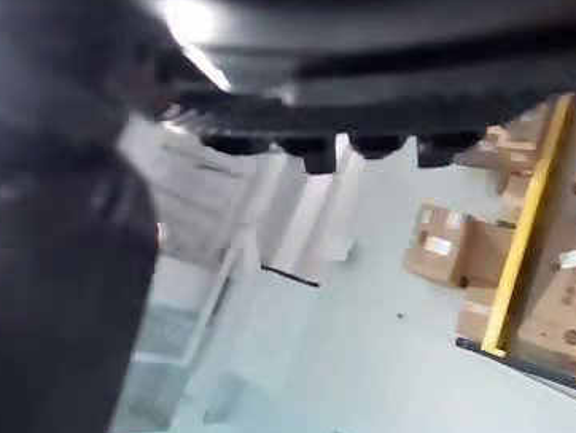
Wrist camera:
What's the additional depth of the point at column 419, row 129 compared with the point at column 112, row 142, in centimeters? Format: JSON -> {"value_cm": 3.0}
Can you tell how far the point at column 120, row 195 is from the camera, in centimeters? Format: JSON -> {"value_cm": 6.2}
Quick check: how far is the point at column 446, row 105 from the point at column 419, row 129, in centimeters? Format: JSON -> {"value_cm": 2.2}
